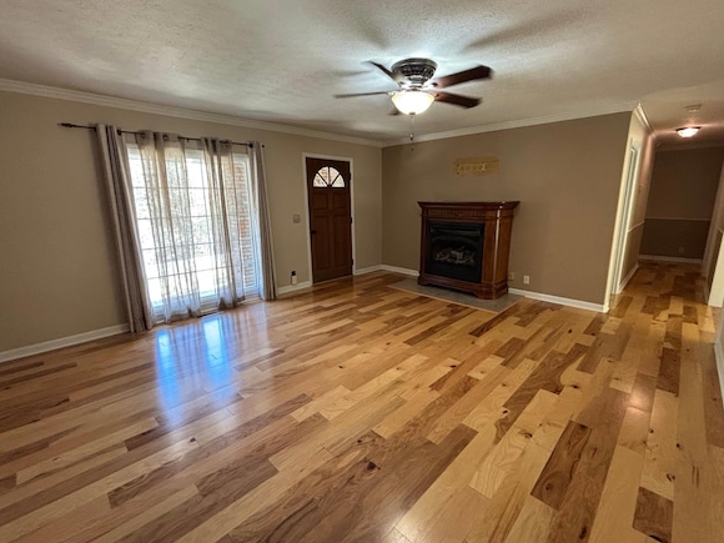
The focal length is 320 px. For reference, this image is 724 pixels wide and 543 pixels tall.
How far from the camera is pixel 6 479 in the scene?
1.81 m

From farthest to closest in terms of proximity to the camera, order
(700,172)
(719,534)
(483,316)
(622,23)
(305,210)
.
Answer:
(700,172) → (305,210) → (483,316) → (622,23) → (719,534)

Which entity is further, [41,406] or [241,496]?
[41,406]

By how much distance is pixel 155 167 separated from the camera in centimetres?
360

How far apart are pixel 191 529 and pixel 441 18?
112 inches

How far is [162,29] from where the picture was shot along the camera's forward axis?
196 cm

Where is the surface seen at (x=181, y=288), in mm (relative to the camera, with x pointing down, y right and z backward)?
(210, -2160, -3999)

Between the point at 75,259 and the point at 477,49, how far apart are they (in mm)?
4064

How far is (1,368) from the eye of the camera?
9.75 feet

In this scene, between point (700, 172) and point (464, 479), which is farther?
point (700, 172)

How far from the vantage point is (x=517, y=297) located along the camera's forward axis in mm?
4504

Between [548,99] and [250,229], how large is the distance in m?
3.91

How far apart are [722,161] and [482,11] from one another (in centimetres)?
759

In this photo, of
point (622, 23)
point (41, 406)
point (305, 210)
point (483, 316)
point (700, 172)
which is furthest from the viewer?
point (700, 172)

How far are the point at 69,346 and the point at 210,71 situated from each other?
2.99 meters

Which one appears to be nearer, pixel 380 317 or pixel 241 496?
pixel 241 496

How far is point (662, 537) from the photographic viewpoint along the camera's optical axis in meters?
1.34

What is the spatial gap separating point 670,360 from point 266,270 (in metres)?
4.60

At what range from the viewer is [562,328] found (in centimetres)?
345

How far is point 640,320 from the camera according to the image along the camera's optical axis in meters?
3.62

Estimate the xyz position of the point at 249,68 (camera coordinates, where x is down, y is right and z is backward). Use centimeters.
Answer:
(-158, -87, -254)

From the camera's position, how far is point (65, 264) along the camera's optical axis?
130 inches

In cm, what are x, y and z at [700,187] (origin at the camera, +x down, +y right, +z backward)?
(-169, 687, -624)
